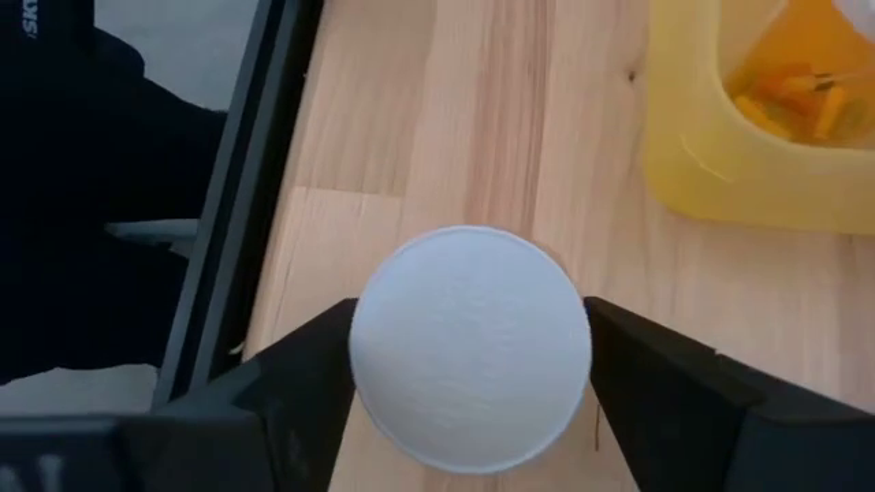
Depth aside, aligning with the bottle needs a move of 4 inches right and 2 inches up.
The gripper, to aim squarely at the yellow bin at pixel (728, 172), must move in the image up.
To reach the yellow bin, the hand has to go right.
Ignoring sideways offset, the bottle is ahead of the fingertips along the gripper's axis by 2 inches.
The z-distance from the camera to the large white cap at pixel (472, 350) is 3 inches.
